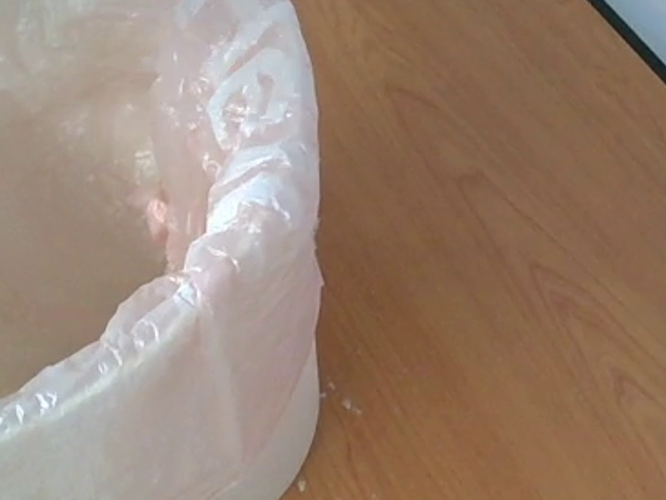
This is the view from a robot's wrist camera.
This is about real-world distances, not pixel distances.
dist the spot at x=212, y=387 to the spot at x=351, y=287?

Approximately 0.310 meters

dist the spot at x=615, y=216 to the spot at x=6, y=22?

Approximately 0.411 meters

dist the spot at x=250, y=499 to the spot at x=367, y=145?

Approximately 0.286 meters

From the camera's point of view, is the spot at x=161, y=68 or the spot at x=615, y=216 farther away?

The spot at x=615, y=216

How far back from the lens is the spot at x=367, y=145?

Approximately 0.570 meters

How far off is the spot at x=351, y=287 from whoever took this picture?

Approximately 0.508 meters

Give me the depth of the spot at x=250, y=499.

Approximately 0.412 meters

